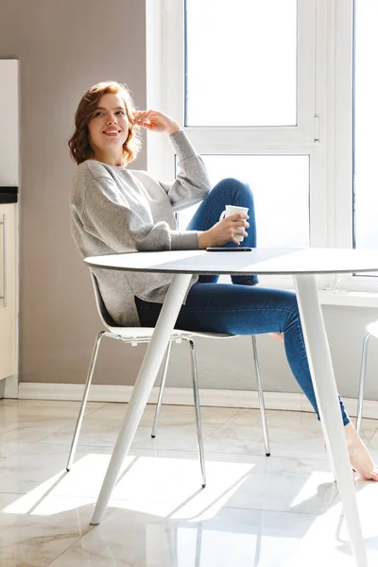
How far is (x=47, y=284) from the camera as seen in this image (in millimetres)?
3826

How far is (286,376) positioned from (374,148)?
3.22ft

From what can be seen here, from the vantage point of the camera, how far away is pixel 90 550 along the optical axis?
84.4 inches

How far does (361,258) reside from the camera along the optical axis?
2.25m

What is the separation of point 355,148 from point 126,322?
4.60ft

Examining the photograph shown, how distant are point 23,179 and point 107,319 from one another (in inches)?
49.6

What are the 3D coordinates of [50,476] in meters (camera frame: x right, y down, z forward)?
(-0.42, 0.59, 2.77)

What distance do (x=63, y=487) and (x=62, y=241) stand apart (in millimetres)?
1380

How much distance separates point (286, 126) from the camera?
3.73 m

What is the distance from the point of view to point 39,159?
12.4ft

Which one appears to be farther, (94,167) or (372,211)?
(372,211)

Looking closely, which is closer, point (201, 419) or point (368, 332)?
point (368, 332)

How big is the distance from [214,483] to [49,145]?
1720 millimetres

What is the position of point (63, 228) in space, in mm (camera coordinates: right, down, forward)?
(-522, -230, 3787)

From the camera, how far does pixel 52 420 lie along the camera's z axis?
352cm

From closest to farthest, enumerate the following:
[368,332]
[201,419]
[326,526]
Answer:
[326,526] → [368,332] → [201,419]

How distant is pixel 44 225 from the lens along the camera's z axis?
12.5ft

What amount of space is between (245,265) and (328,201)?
1716mm

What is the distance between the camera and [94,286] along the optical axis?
2760mm

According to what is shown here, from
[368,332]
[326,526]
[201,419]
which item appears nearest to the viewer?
[326,526]

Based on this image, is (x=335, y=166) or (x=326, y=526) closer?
(x=326, y=526)

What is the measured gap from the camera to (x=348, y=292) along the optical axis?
3.67 m

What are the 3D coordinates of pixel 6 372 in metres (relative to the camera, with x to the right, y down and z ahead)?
(-0.76, 0.37, 3.78)
